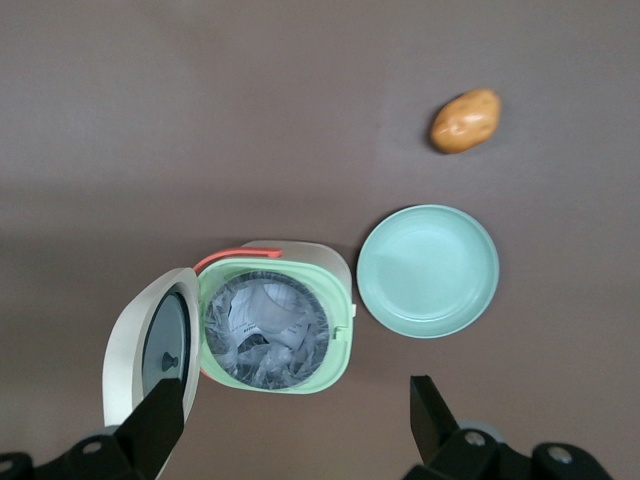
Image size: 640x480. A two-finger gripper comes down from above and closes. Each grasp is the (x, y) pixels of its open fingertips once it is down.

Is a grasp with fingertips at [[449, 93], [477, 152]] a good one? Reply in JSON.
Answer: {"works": true}

